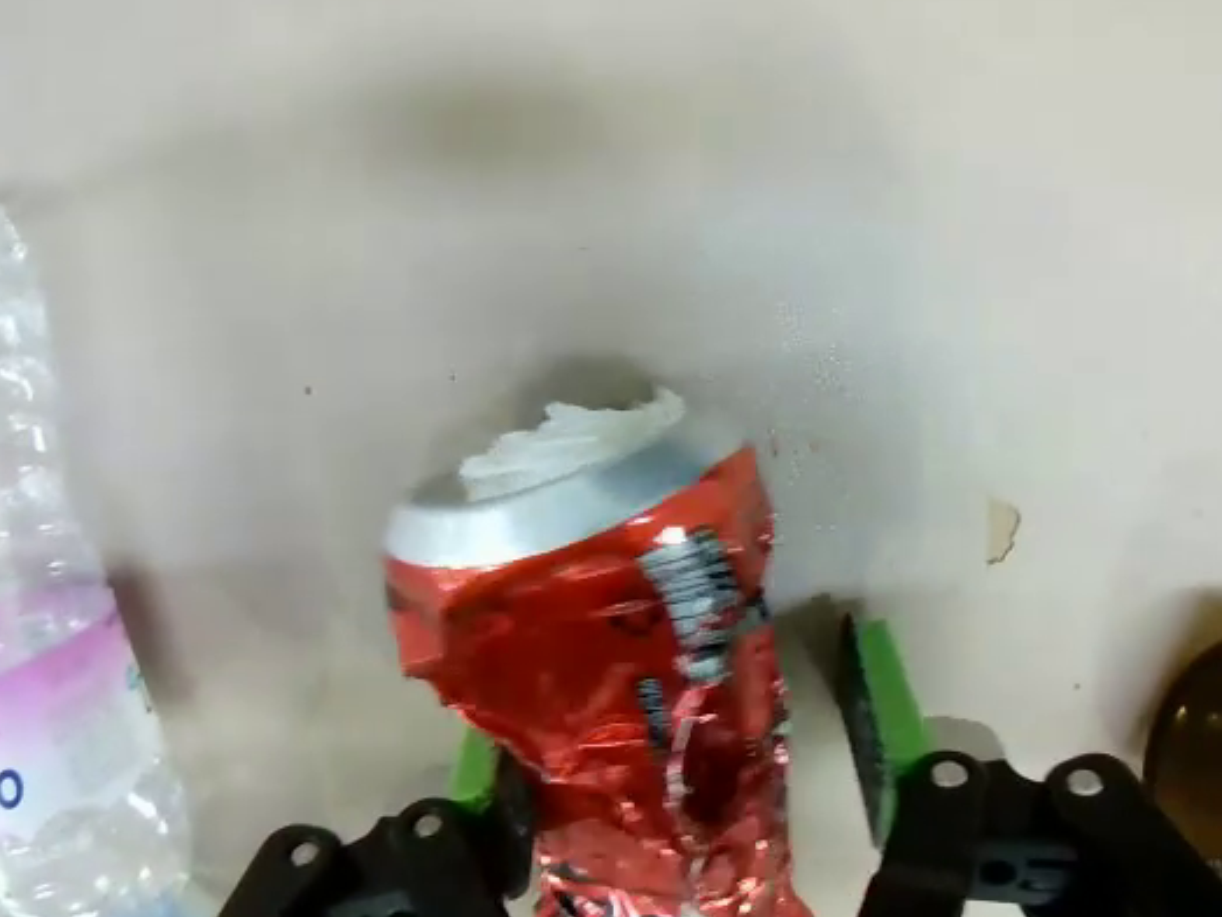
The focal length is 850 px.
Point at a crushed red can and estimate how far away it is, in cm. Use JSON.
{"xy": [581, 610], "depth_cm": 11.0}
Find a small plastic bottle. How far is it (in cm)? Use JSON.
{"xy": [47, 780], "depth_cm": 10.5}
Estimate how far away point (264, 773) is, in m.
0.157
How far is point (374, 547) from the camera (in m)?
0.147
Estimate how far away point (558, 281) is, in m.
0.139
